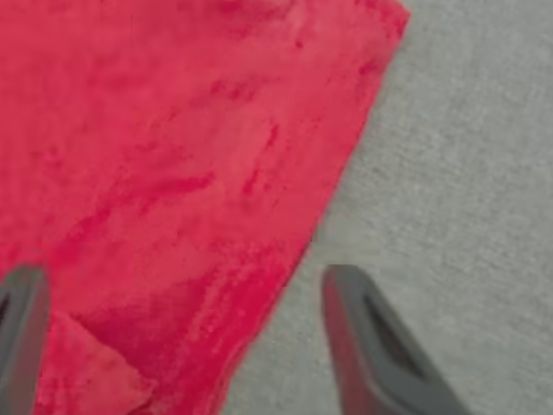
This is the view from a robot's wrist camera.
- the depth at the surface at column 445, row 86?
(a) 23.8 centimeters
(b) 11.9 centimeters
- a
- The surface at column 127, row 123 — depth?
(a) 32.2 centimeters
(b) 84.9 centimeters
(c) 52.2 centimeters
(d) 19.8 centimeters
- d
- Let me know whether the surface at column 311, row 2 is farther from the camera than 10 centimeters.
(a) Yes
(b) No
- a
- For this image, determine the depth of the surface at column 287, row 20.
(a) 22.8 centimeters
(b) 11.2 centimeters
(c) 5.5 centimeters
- a
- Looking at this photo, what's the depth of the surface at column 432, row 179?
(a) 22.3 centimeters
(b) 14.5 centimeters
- a
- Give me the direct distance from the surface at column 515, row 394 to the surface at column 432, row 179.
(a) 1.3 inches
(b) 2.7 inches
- b
